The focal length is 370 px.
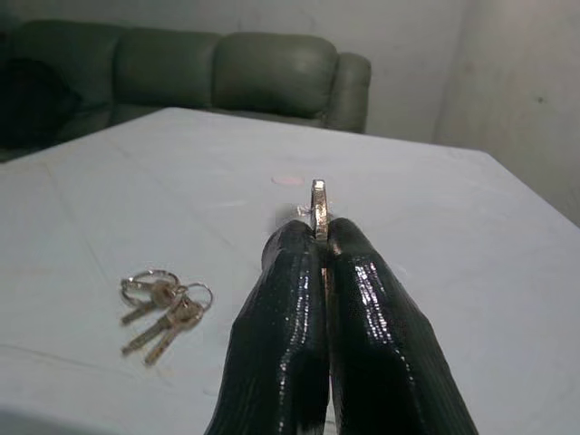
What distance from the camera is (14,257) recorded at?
0.307m

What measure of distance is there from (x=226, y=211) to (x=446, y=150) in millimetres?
604

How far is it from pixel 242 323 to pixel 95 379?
0.191 metres

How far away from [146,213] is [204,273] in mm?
136

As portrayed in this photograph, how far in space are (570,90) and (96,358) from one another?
972mm

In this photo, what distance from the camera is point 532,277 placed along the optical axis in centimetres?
34.9

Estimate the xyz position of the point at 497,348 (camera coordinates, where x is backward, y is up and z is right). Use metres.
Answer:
(-0.257, -0.097, 0.148)

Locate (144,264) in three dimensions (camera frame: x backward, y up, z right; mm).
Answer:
(-312, -45, -121)

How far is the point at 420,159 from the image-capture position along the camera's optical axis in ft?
2.620

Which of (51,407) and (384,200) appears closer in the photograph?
(51,407)

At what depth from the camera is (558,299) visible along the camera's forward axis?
0.319 metres

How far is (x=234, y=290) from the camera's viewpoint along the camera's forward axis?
0.289m

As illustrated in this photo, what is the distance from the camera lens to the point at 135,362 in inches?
8.69

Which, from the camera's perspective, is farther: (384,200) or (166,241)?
(384,200)

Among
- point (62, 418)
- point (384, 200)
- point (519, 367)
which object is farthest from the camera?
point (384, 200)

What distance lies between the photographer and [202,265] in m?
0.319

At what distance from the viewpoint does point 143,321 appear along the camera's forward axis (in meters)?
0.251

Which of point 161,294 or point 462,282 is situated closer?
point 161,294

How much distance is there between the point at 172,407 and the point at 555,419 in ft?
0.698

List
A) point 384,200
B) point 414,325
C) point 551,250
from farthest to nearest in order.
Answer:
point 384,200 → point 551,250 → point 414,325

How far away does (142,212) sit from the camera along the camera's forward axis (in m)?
0.403

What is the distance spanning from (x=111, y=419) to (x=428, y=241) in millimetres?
329

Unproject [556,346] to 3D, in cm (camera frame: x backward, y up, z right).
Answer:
(-26.2, -9.7, 19.3)
